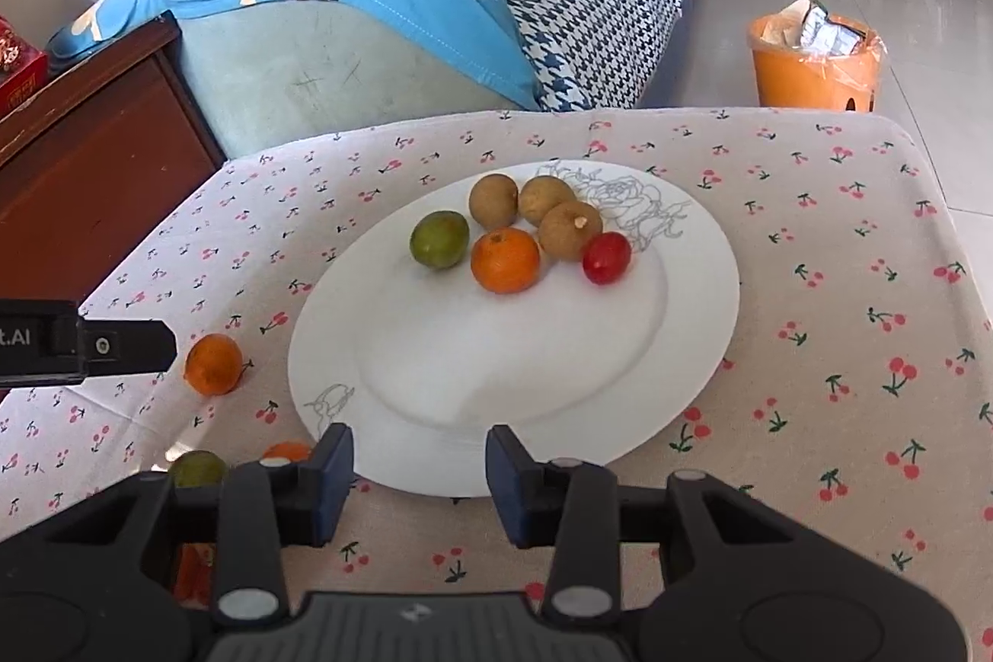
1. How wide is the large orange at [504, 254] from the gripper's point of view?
~3.1 cm
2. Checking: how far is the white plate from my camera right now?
~25.1 cm
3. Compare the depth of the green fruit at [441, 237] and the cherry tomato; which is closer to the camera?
The cherry tomato
